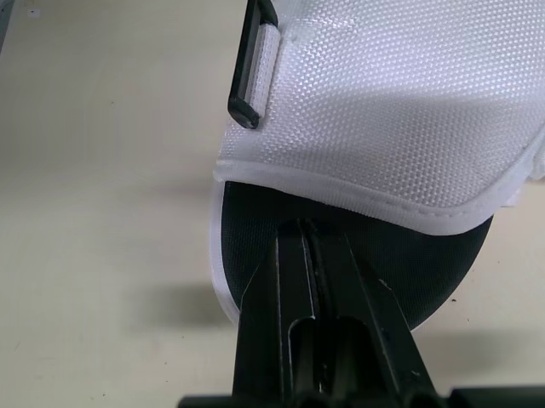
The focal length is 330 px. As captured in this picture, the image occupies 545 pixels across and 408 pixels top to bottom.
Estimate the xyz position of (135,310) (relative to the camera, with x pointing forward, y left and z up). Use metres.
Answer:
(0.101, 0.042, -0.032)

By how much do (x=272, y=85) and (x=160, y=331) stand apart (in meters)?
0.079

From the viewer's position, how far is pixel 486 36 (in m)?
0.091

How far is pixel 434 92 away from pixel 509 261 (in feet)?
0.224

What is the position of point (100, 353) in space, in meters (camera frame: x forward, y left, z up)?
(0.097, 0.051, -0.043)

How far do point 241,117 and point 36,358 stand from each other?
90 mm

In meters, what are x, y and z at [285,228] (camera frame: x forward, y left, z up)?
(0.092, -0.003, -0.006)

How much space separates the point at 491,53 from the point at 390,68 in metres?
0.029

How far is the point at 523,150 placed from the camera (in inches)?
3.54

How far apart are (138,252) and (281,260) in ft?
0.178

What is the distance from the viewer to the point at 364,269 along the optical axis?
0.074 metres

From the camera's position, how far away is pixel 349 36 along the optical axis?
0.090 m

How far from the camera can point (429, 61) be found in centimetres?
9.0

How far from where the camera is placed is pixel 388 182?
0.277ft

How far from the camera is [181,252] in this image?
4.17 inches

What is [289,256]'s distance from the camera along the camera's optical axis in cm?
7.7

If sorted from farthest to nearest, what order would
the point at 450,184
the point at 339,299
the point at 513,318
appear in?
the point at 513,318, the point at 450,184, the point at 339,299

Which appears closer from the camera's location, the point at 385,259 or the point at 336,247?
the point at 336,247

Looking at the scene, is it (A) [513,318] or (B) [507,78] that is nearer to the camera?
(B) [507,78]

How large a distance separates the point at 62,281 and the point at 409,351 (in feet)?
0.324

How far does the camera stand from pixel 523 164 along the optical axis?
9.0 cm

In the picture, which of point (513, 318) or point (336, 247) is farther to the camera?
point (513, 318)

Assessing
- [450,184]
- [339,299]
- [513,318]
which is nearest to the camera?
[339,299]
